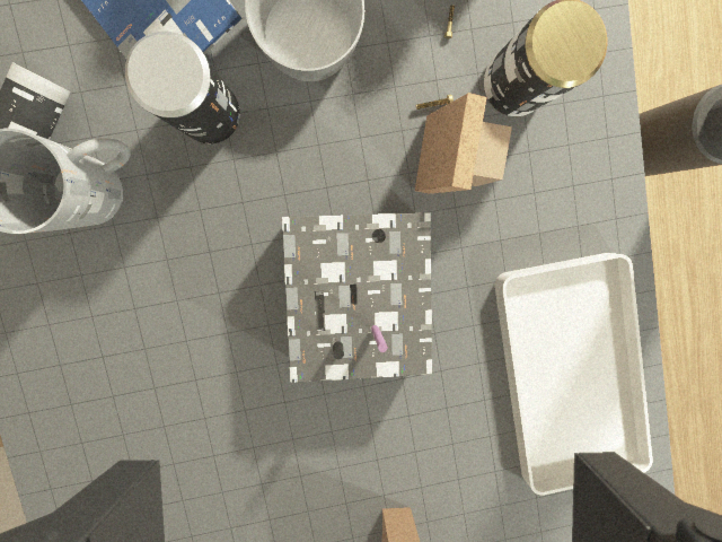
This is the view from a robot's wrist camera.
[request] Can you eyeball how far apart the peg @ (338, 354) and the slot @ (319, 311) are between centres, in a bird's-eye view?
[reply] around 4.0 centimetres
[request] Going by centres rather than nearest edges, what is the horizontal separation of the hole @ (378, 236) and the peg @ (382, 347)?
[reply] around 9.3 centimetres
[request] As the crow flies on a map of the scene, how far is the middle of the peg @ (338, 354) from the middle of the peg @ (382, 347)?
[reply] around 4.1 centimetres
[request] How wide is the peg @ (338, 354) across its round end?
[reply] around 1.0 centimetres
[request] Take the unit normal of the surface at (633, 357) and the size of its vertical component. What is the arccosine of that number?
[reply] around 88 deg
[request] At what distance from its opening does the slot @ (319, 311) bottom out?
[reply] around 0.7 centimetres
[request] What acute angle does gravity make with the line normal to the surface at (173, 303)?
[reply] around 0 deg
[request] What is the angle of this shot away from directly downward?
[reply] around 8 deg
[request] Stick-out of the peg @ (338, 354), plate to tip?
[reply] around 2.5 centimetres
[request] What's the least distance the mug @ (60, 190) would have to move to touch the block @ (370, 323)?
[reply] around 16.0 centimetres
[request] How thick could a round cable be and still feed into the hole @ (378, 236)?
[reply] around 1.4 centimetres
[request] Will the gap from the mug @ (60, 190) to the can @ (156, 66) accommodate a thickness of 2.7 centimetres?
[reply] yes
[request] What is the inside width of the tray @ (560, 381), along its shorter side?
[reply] around 14.6 centimetres
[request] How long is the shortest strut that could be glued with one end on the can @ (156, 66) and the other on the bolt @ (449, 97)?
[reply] around 19.1 centimetres
